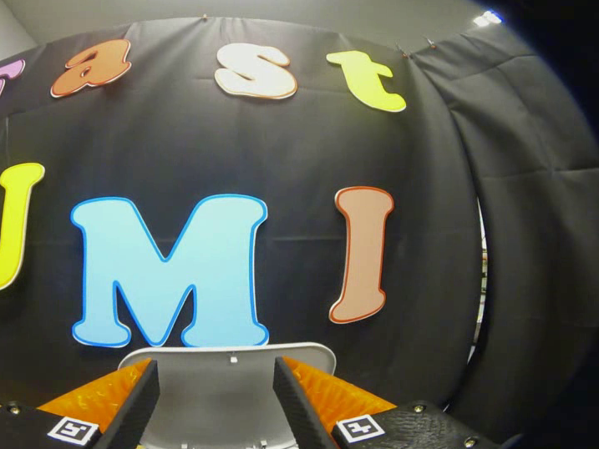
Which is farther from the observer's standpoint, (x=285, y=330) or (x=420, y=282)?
(x=420, y=282)

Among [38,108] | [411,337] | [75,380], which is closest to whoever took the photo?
[75,380]

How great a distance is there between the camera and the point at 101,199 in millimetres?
341

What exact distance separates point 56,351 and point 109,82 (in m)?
0.648

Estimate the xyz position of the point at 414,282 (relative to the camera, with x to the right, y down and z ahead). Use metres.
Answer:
(0.282, 0.141, 0.572)

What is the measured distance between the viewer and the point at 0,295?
23.4 cm

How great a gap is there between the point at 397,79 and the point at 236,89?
0.492m

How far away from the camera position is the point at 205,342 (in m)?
0.362

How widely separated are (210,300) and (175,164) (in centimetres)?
26.1

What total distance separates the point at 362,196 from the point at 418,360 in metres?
0.482

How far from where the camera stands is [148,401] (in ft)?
0.262

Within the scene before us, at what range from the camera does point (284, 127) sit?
0.480 meters

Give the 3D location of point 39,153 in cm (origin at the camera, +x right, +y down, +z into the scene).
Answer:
(-47.3, -18.2, 30.5)

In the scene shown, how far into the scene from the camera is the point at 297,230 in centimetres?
45.1

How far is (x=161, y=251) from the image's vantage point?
0.362 metres

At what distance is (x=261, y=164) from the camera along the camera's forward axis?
0.449 meters

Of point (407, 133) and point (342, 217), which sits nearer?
point (342, 217)

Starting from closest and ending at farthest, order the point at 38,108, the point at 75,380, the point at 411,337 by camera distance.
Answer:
the point at 75,380 → the point at 38,108 → the point at 411,337

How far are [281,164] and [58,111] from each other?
0.486 metres

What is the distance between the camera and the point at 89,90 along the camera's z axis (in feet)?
1.189

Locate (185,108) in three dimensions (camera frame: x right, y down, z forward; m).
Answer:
(-0.193, -0.255, 0.424)

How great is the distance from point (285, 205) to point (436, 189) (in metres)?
0.416
